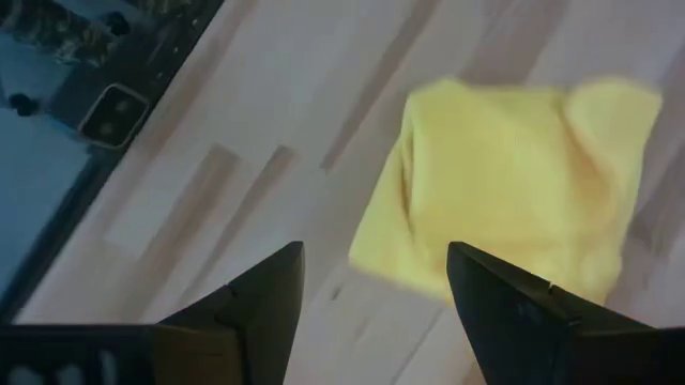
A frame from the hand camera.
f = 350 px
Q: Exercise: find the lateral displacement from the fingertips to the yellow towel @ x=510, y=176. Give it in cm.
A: Approximately 10.7 cm to the right.
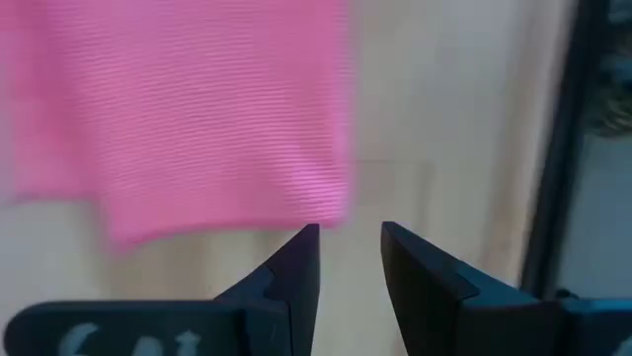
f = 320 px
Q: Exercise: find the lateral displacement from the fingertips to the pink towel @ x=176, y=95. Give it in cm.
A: Approximately 7.3 cm to the left.
